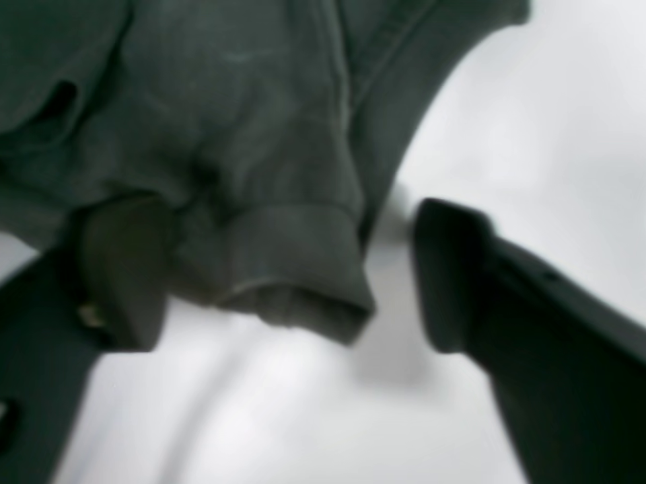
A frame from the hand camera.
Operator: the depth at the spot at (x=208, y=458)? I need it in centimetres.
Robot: around 15.2 centimetres
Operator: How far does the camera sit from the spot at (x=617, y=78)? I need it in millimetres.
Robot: around 155 millimetres
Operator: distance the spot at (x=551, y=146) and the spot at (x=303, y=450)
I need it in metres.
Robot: around 0.161 metres
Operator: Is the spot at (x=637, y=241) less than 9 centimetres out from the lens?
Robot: no
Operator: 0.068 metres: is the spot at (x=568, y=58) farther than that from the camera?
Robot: yes
